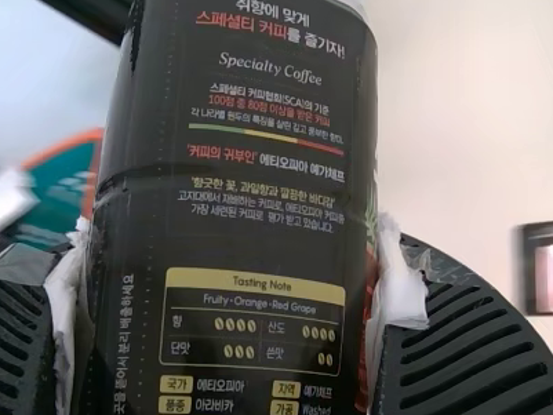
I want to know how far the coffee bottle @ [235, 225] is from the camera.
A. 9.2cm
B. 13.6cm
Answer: A
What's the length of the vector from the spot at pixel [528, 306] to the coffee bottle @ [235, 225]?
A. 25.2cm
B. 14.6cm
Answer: A
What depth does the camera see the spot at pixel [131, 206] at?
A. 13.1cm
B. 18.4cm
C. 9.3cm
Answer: C
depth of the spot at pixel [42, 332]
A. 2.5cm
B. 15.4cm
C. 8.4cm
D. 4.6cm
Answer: C
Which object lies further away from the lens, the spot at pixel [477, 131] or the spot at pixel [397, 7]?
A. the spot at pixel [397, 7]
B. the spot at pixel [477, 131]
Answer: A
